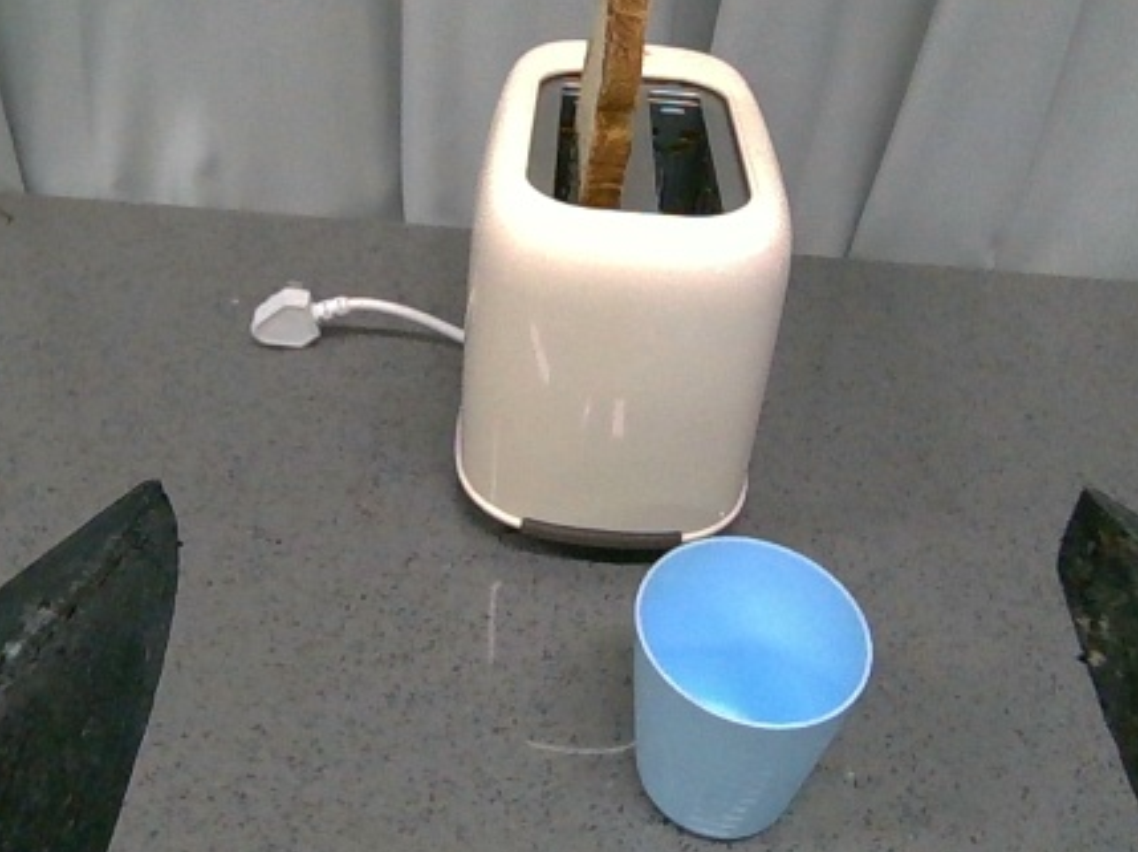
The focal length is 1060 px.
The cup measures 2.8 in across.
